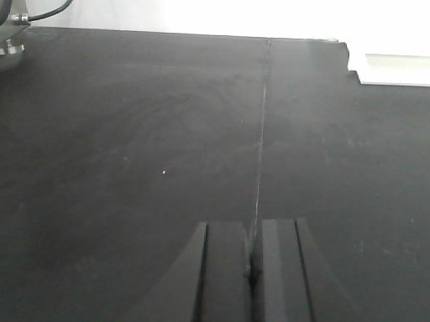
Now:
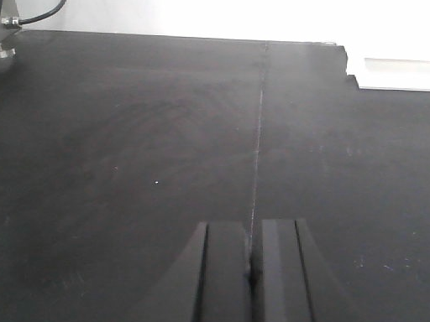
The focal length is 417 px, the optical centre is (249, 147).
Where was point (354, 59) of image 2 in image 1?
[356, 55]
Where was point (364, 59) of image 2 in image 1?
[366, 55]
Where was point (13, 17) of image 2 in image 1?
[23, 13]
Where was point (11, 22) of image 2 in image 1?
[20, 18]
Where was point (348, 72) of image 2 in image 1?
[349, 68]
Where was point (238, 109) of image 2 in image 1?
[243, 103]
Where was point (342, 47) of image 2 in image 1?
[343, 43]
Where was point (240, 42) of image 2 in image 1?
[244, 39]
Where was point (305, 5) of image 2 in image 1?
[308, 2]
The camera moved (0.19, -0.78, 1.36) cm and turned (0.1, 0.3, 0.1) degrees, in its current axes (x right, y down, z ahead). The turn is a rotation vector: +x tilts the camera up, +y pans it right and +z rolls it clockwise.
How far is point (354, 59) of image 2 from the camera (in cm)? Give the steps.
In image 1: (356, 55)
Lens distortion: small
With the camera's turn undone = (356, 55) rotated by (-0.1, -0.3, -0.1) degrees = (353, 56)
Shift in y = 56 - 59 = -3 px, too small to triangulate
Estimated depth ≈ 59.6 cm
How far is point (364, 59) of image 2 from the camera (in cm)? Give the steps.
In image 1: (366, 55)
Lens distortion: small
With the camera's turn undone = (366, 55) rotated by (-0.1, -0.3, -0.1) degrees = (363, 56)
Shift in y = 56 - 59 = -3 px, too small to triangulate
Estimated depth ≈ 55.4 cm
